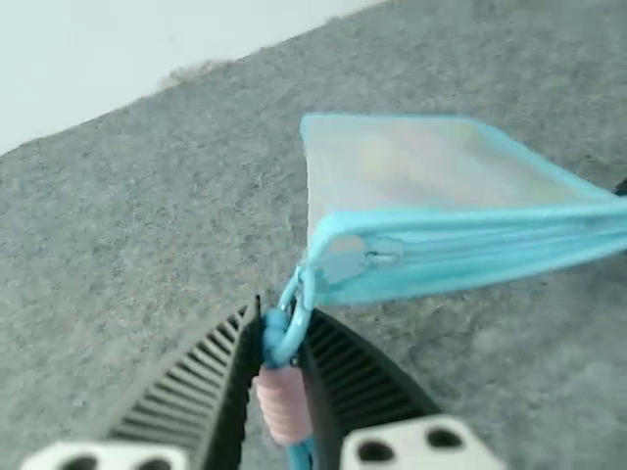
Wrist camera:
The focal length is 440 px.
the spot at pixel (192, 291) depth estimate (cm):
25.4
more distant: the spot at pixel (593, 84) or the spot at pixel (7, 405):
spot at pixel (593, 84)
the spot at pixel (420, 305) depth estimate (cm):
22.2
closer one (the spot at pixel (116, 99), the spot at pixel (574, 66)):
spot at pixel (574, 66)
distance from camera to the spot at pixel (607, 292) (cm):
20.8
